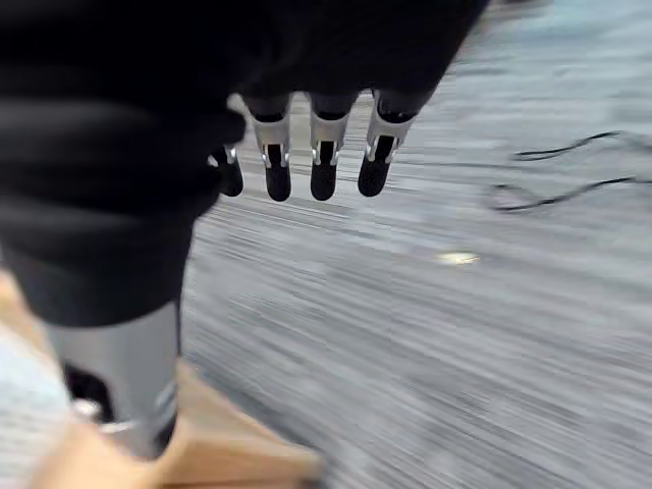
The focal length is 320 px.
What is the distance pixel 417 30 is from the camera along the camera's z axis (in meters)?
0.07

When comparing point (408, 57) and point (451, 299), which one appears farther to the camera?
point (451, 299)

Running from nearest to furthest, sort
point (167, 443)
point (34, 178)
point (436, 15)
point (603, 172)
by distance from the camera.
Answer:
point (34, 178), point (436, 15), point (167, 443), point (603, 172)

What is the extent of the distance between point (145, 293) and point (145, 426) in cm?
5.9

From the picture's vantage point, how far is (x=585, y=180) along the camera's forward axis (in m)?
0.78

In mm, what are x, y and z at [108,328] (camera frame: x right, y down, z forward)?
(-45, 14, 68)

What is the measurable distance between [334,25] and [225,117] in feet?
0.10

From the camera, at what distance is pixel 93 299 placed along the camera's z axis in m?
0.06

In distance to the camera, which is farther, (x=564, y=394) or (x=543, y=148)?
(x=543, y=148)

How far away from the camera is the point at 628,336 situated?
1.781 ft

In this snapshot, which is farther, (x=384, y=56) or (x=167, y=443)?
(x=167, y=443)

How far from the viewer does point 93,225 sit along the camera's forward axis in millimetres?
52

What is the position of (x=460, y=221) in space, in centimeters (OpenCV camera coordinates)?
(33.7, -9.8, 75.8)

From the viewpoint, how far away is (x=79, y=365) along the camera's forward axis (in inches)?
2.90

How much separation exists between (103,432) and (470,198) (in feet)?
2.80

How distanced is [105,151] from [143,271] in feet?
0.08

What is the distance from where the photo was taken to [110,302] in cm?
6.3

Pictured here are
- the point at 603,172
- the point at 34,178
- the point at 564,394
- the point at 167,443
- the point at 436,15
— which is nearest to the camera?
the point at 34,178

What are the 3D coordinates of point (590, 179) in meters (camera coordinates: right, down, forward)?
(0.661, -0.202, 0.778)

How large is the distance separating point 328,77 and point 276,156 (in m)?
0.10

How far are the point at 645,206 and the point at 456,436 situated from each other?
2.247 ft

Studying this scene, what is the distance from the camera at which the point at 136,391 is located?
0.281 ft

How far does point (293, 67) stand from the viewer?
3.00 inches
